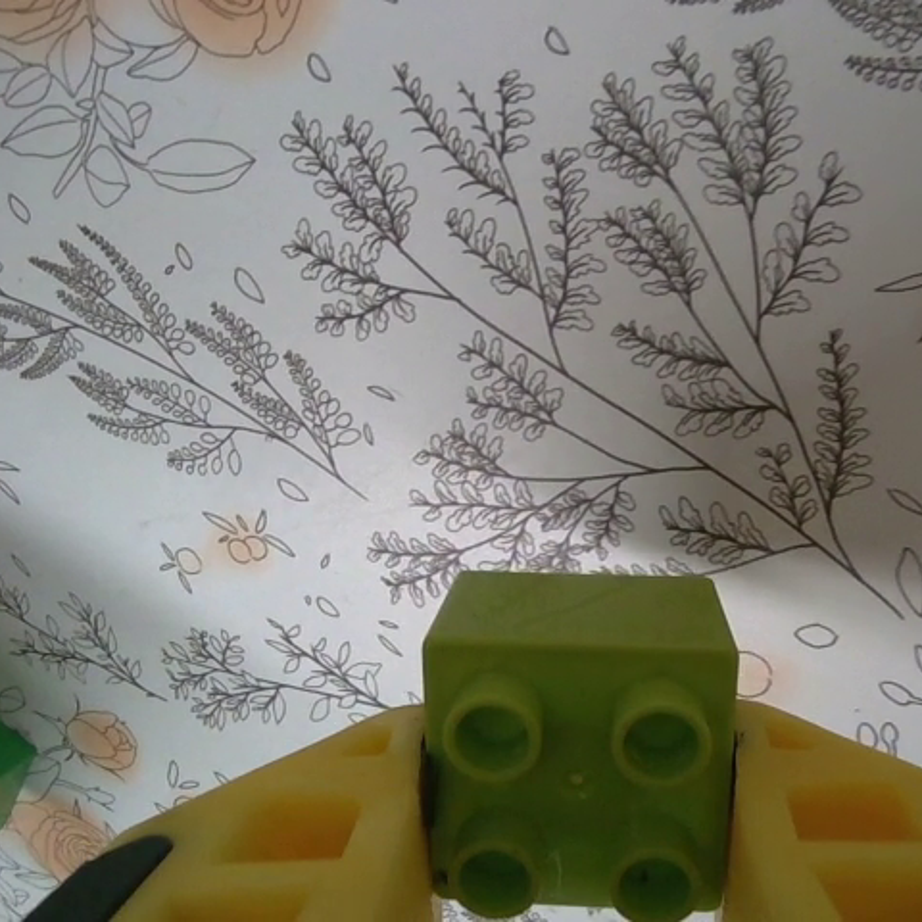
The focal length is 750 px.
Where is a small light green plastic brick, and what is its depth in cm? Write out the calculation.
Location: (582, 690)
Edge pixels: (427, 743), (732, 750)
Span in the image = √((732 - 427)² + (750 - 743)²) = 305 px
Actual span ≈ 3.1 cm
Distance = focal length × actual span / span in the image = 750 × 3.1 / 305 = 7.6 cm
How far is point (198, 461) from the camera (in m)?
0.141
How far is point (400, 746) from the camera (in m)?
0.080
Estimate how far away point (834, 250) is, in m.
0.105
